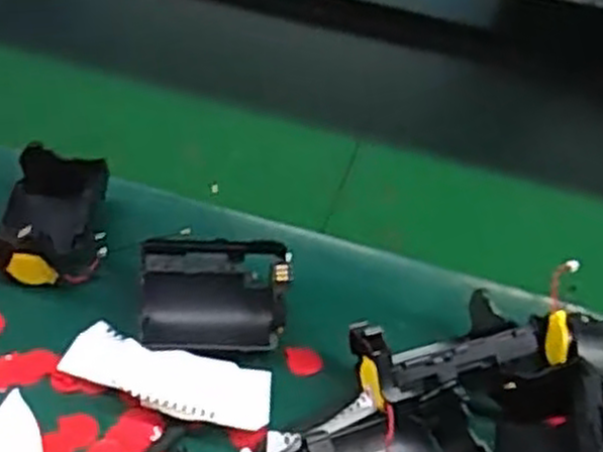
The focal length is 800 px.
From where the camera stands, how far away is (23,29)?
72.0 centimetres

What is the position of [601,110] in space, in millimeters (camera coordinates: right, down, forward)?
(235, -91, 636)

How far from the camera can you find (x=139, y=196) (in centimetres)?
45.2

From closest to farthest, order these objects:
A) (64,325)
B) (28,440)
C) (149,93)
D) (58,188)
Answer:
(28,440) → (64,325) → (58,188) → (149,93)

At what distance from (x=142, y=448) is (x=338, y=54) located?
16.48 inches

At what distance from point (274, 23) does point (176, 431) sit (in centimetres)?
43.4

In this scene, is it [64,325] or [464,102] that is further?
[464,102]

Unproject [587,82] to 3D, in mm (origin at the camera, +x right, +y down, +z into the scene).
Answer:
(223, -113, 635)

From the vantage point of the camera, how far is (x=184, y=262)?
0.394m

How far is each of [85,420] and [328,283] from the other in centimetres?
14.3

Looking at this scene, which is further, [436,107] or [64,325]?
[436,107]

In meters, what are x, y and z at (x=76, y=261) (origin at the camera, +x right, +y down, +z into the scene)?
(-0.114, 0.018, 0.401)

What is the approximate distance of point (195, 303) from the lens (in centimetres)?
38.8

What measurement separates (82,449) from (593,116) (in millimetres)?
478

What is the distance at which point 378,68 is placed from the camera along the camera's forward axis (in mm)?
663

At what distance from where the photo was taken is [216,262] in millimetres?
394

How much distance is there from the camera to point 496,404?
37.1cm

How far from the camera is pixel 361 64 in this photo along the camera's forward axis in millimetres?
664

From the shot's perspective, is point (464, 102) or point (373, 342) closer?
point (373, 342)

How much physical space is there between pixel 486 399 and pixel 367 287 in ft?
0.275

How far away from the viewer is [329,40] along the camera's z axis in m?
0.673

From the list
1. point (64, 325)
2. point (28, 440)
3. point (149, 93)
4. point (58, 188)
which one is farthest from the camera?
point (149, 93)

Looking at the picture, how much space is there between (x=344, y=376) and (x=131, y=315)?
4.17 inches
